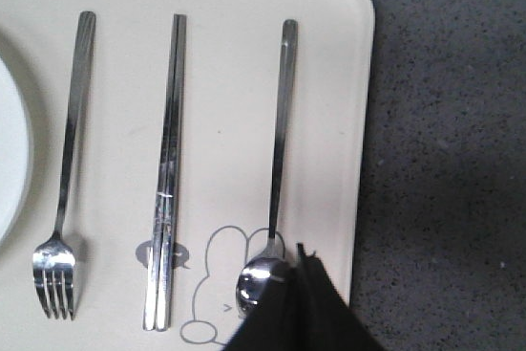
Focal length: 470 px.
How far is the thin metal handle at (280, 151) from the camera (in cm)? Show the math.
Actual size ≈ 13.3 cm
Edges: (274, 238), (291, 19)
Apparent size = √((291 - 274)² + (238 - 19)²) = 220 px
Distance = focal length · actual size / apparent size = 470 · 13.3 / 220 = 28.4 cm
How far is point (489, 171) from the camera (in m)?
0.280
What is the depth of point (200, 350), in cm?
27.9
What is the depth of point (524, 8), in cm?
28.6
